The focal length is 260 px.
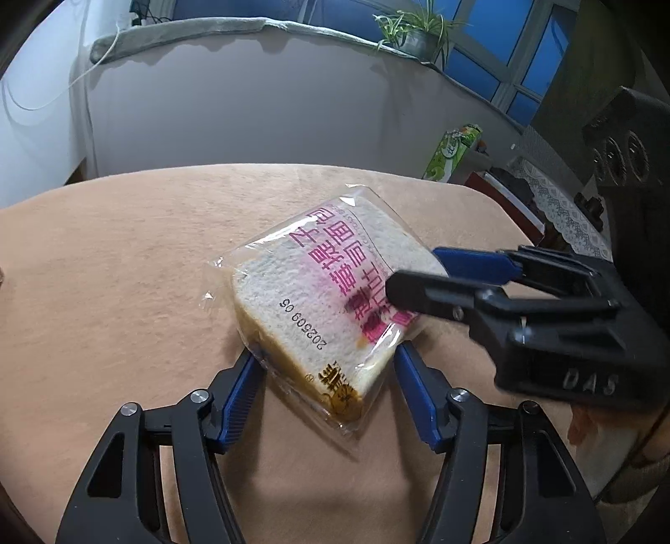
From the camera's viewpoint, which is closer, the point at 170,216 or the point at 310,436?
the point at 310,436

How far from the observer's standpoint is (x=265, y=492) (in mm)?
82

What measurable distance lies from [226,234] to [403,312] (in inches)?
5.04

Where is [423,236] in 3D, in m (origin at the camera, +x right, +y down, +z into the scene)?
(0.090, -0.040, 0.234)

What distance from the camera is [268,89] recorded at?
1.591ft

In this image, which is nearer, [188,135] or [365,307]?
[365,307]

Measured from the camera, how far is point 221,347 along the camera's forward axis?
12.1 cm

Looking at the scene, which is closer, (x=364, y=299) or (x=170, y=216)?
(x=364, y=299)

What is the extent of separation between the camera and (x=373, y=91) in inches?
22.16

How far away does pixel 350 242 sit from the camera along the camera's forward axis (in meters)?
0.123

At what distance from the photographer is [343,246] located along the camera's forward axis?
120 mm

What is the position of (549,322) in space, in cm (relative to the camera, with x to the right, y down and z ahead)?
(6.7, 1.4, 5.7)

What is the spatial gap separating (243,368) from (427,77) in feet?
2.736

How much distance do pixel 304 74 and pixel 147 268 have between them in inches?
23.69

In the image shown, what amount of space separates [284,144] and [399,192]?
47.8 cm

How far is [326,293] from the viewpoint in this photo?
4.26 inches

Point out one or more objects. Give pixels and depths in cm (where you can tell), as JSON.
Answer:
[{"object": "green snack pack", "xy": [452, 153], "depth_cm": 72.4}, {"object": "tan table", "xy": [105, 272]}]

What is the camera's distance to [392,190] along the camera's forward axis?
277 millimetres
